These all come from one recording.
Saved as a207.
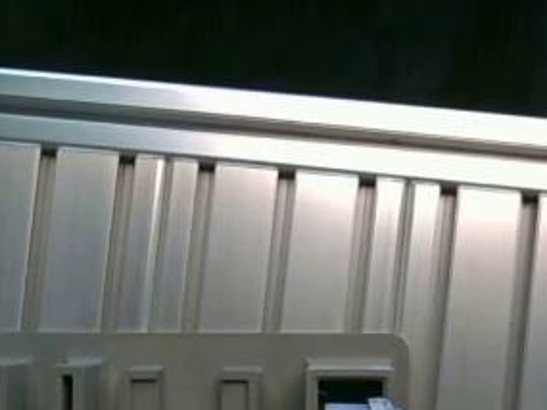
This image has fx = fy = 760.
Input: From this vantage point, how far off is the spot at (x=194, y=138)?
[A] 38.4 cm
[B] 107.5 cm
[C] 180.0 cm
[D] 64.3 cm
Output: [A] 38.4 cm
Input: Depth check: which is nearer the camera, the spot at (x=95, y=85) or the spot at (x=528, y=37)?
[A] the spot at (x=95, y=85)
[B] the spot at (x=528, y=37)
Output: [A] the spot at (x=95, y=85)
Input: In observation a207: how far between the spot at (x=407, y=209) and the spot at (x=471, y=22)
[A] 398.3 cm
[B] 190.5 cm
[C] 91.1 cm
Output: [C] 91.1 cm
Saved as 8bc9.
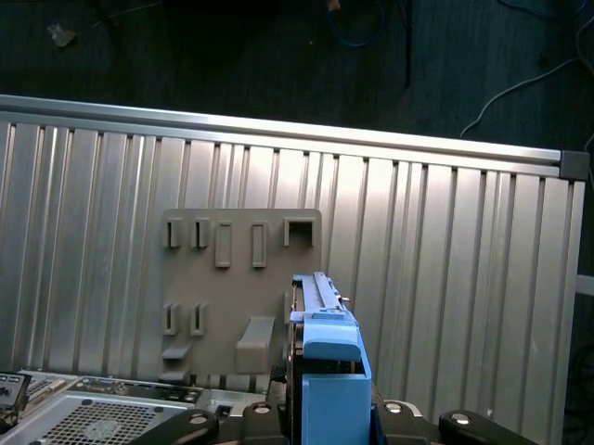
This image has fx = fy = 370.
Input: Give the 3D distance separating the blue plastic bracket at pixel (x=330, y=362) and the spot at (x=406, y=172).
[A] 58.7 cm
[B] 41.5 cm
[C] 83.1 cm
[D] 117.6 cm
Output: [B] 41.5 cm
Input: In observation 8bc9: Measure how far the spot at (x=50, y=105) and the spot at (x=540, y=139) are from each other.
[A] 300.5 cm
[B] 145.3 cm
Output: [B] 145.3 cm
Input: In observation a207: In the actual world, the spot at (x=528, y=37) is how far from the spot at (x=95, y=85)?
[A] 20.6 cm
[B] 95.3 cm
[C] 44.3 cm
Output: [B] 95.3 cm
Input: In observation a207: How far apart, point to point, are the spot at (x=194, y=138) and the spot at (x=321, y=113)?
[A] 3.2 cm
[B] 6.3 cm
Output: [B] 6.3 cm
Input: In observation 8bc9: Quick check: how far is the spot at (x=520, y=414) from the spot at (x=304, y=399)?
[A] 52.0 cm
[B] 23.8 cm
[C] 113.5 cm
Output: [A] 52.0 cm
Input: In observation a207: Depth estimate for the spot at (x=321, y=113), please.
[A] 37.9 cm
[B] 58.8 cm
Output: [A] 37.9 cm
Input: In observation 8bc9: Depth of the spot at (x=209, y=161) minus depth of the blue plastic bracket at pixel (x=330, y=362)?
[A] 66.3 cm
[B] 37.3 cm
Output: [B] 37.3 cm
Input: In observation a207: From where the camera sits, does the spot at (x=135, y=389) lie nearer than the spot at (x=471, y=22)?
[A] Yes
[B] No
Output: [A] Yes
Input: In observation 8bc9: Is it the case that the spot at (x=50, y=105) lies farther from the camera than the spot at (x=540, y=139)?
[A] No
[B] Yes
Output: [A] No
